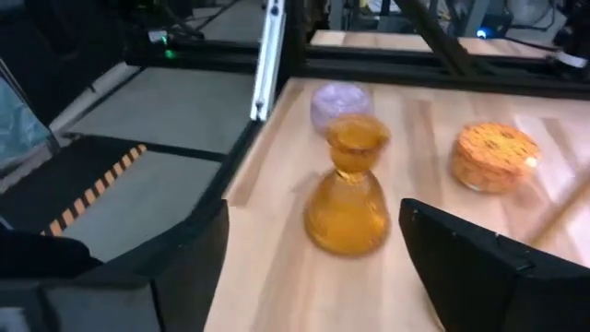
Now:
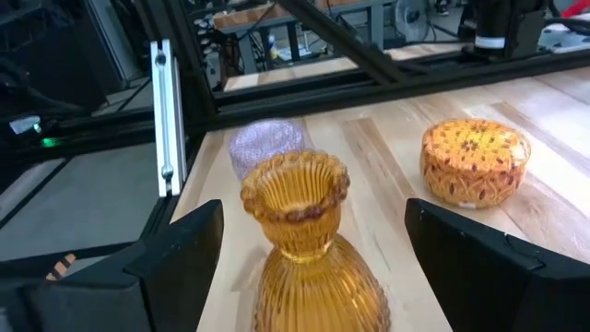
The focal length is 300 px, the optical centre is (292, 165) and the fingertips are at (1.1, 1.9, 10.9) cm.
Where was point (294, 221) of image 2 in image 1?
[352, 154]
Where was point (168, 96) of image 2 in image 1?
[273, 42]
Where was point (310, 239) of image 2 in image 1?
[356, 165]
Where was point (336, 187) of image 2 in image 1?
[380, 143]
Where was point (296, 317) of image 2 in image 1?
[335, 214]
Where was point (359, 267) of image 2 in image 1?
[379, 199]
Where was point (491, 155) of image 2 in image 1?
[505, 157]
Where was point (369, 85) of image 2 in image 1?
[438, 72]
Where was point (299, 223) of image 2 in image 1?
[354, 154]
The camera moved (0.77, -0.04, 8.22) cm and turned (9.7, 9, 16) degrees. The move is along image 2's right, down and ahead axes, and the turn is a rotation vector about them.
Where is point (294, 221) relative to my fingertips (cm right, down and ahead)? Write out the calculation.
Same point in image 1: (352, 154)
Lens distortion: small
Corrected for the turn = (352, 154) rotated by (-9.7, -9, -16) degrees = (307, 195)
Disparity in y = 195 - 221 = -26 px
Pixels from centre = 195 - 165 = 30 px
Depth = (focal length × move down - pixels from centre × move ahead) / disparity = (300 × (-0.04) - 30 × 8.22) / (-26) = (-12 - 246.6) / (-26) = -258.6 / (-26) = 9.9 cm
Right of the camera = (x - centre x) × depth / focal length = (294 - 292) × 9.9 / 300 = 0.1 cm
Down from the camera = (y - centre y) × depth / focal length = (221 - 165) × 9.9 / 300 = 1.8 cm
From the fingertips = (right, down, depth) - fingertips = (0.1, 1.8, 9.9) - (1.1, 1.9, 10.9) = (-1.0, -0.1, -1.0) cm
Between the fingers? yes
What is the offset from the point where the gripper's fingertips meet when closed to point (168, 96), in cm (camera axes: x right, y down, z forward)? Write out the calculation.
Same point in image 1: (273, 42)
Lens distortion: small
Corrected for the turn = (273, 42) rotated by (-9.7, -9, -16) degrees = (202, 111)
Disparity in x = 202 - 168 = 34 px
Pixels from centre = 202 - 292 = -90 px
Depth = (focal length × move right - pixels from centre × move ahead) / disparity = (300 × 0.77 - (-90) × 8.22) / 34 = (231 - (-739.8)) / 34 = 970.8 / 34 = 28.6 cm
Right of the camera = (x - centre x) × depth / focal length = (168 - 292) × 28.6 / 300 = -11.8 cm
Down from the camera = (y - centre y) × depth / focal length = (96 - 165) × 28.6 / 300 = -6.6 cm
From the fingertips = (right, down, depth) - fingertips = (-11.8, -6.6, 28.6) - (1.1, 1.9, 10.9) = (-12.9, -8.5, 17.7) cm
Between the fingers? no
